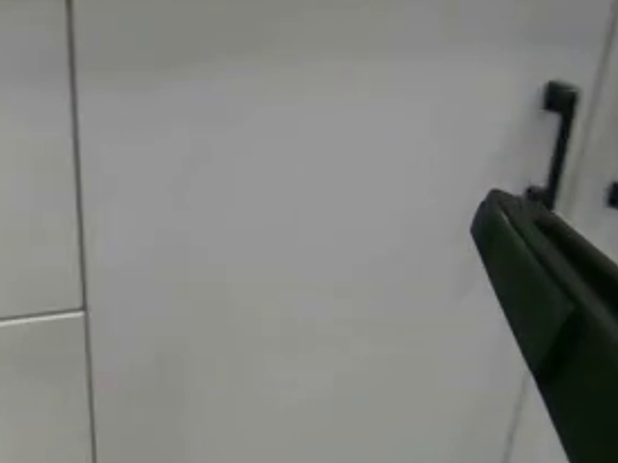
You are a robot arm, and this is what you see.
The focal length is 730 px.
(1) Work out how far the surface at (41, 410) is from the camera's viewpoint. I need it in inches.
Solution: 20.4 inches
(2) Work out how far the surface at (278, 443) is from the camera's viewpoint. I need it in inches.
Solution: 24.7 inches
(3) Work out how far the surface at (222, 394) is from the camera's viewpoint. I need it in inches.
Solution: 23.0 inches
(4) Work out how far the surface at (323, 1) is from the camera's viewpoint. I need it in inches.
Solution: 19.5 inches
(5) Work out how far the surface at (406, 323) is from the camera's viewpoint. I need it in inches.
Solution: 25.1 inches
(6) Work out how far the surface at (357, 383) is from the camera's viewpoint. I need it in inches.
Solution: 25.2 inches
